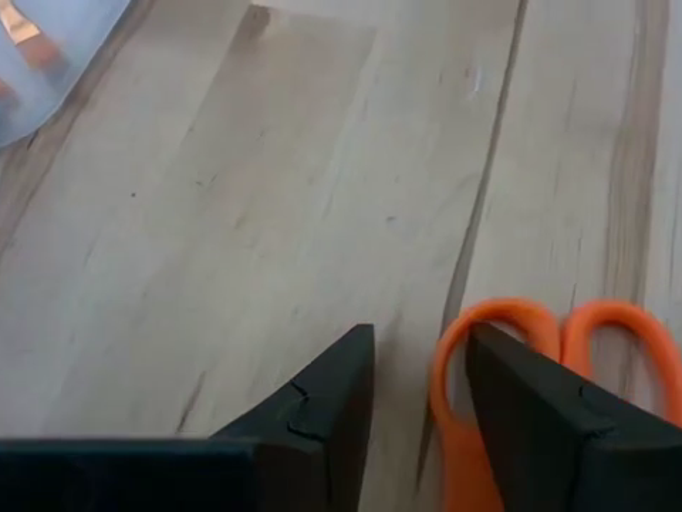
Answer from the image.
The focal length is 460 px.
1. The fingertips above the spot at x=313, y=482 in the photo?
yes
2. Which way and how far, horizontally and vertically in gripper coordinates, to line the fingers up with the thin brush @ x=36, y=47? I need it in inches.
left 4.3in, up 2.7in
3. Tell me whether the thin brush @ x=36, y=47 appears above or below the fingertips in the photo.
above
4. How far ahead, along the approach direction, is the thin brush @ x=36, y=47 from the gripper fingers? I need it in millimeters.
44mm
